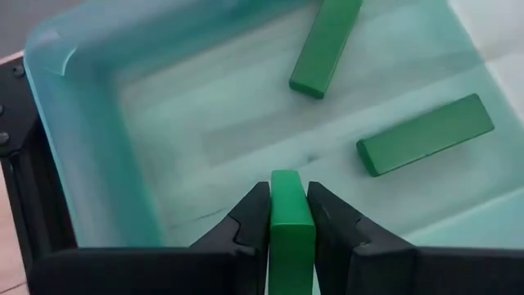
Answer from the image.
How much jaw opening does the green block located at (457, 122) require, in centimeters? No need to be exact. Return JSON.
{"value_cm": 2}
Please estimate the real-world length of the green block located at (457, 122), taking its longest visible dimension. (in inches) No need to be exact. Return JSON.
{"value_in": 3}
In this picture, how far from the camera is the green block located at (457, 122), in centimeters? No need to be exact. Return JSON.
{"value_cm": 16}
